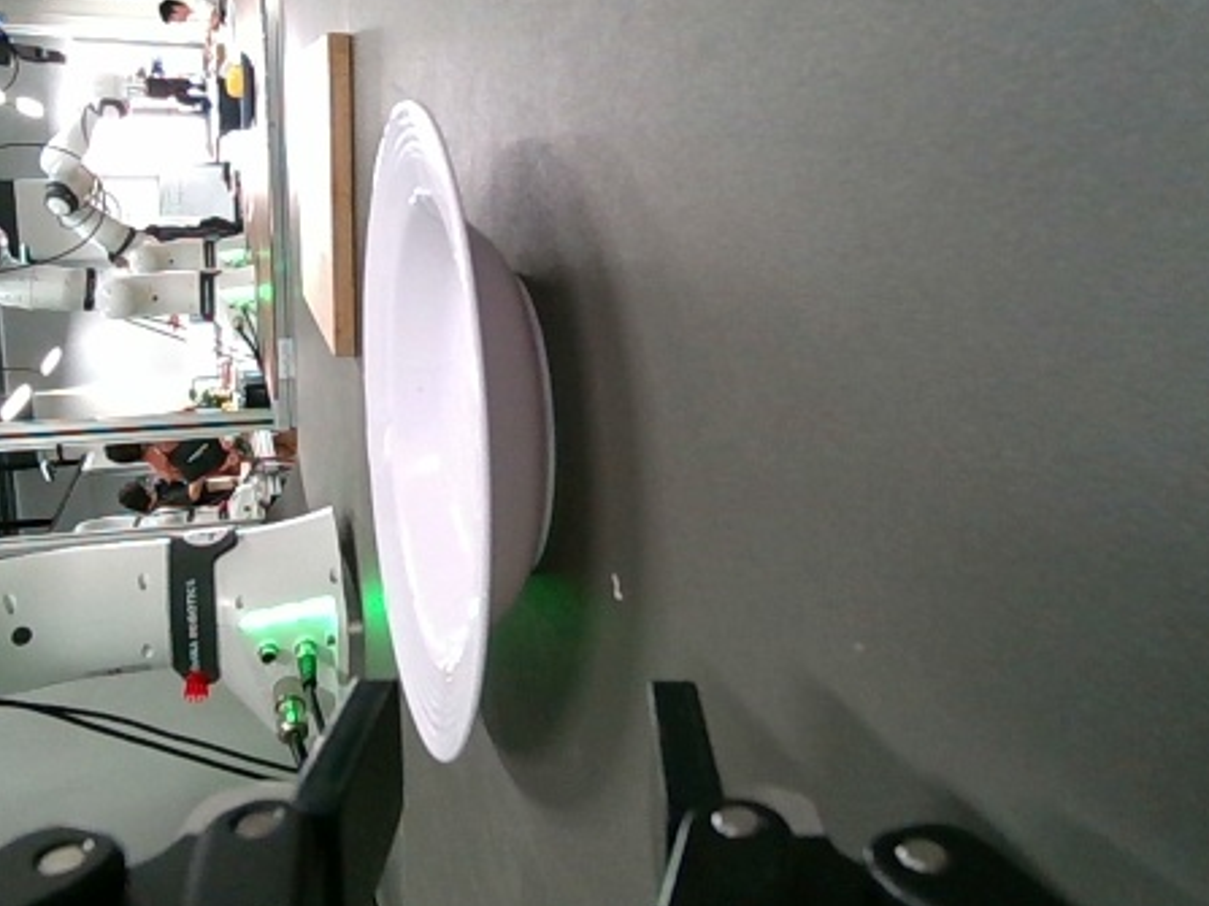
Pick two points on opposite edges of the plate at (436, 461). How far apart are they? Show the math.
Actual size ≈ 15.7 cm
Edges: (447, 153), (473, 731)
Apparent size = √((473 − 447)² + (731 − 153)²) = 579 px
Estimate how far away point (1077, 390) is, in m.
0.123
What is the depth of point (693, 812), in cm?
12.0
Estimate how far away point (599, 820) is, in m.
0.291
